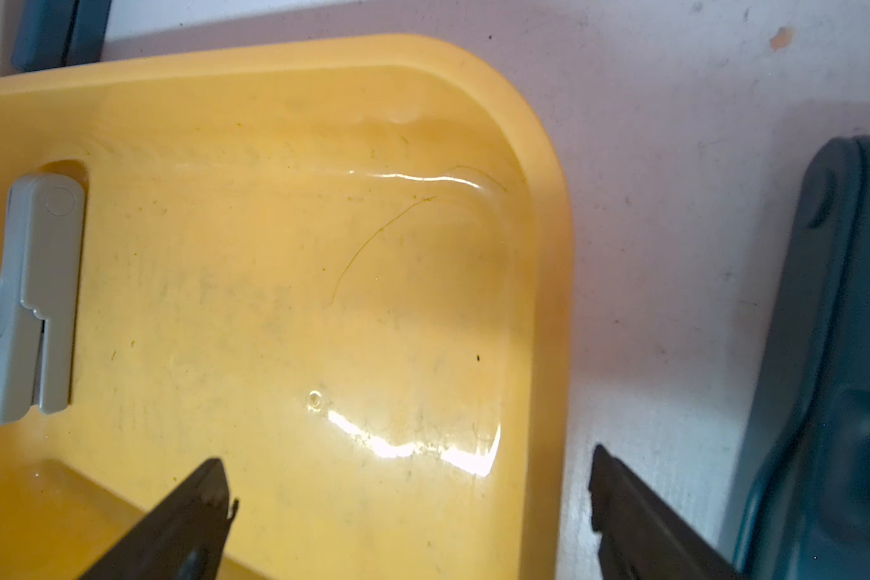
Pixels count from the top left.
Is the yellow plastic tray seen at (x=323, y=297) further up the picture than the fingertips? Yes.
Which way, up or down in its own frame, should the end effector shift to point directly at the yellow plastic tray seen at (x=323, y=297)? Go down.
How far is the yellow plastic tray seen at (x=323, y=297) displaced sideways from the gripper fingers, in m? Should be 0.047 metres to the left.
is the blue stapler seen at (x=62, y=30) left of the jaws yes
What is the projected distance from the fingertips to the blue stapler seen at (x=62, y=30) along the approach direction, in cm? 22.2 centimetres forward.
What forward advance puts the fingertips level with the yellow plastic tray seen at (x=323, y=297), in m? Approximately 0.106 metres.
